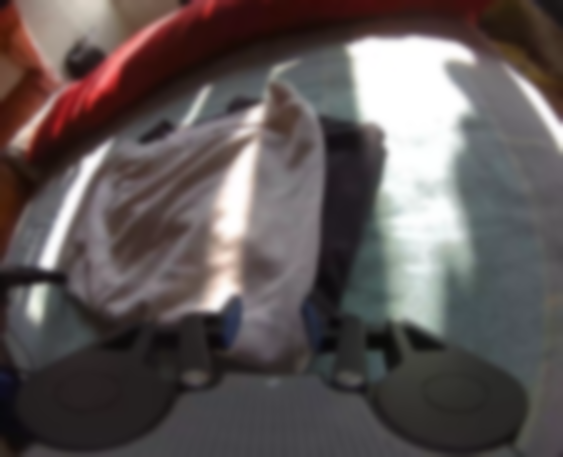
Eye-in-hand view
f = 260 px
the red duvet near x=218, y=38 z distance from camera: 41 centimeters
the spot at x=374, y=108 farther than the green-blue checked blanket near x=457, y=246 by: 8 centimeters
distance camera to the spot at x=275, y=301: 15 centimeters
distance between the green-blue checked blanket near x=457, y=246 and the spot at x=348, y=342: 14 centimeters
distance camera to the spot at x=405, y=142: 21 centimeters
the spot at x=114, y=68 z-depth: 57 centimeters
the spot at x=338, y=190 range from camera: 20 centimeters
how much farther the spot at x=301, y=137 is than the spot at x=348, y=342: 15 centimeters
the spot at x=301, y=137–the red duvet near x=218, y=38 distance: 40 centimeters
